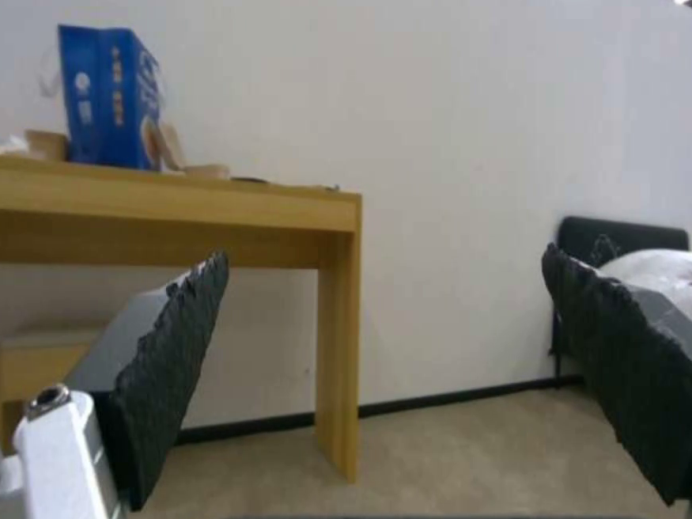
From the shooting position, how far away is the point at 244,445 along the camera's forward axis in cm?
155.3

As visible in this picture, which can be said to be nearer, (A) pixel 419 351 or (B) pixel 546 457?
(B) pixel 546 457

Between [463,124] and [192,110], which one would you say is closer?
[192,110]

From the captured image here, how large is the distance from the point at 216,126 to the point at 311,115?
1.333ft

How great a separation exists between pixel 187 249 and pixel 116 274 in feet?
0.897

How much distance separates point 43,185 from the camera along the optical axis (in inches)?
41.04

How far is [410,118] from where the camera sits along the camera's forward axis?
1898 millimetres

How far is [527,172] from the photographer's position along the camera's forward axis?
220.2 cm

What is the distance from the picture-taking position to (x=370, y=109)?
1818mm

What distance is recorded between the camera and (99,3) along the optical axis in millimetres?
1420

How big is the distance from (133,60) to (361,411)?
137.0cm

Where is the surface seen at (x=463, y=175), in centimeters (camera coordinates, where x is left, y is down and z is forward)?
(-62.4, -33.6, 202.8)

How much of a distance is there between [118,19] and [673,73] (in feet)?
11.267

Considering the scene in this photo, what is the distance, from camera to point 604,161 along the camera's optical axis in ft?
8.035

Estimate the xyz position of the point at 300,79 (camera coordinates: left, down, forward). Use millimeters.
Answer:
(196, -590, 1693)

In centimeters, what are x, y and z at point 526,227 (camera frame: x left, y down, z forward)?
(-105.3, -14.1, 221.0)

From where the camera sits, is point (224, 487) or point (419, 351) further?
point (419, 351)

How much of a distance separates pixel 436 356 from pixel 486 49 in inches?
49.79

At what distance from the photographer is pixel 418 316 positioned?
6.368ft

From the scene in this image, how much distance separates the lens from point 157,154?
48.96 inches

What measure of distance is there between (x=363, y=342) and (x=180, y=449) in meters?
0.834

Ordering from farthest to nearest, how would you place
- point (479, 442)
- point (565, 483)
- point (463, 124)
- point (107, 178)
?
point (463, 124), point (479, 442), point (565, 483), point (107, 178)

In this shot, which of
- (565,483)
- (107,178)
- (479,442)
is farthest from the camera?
(479,442)
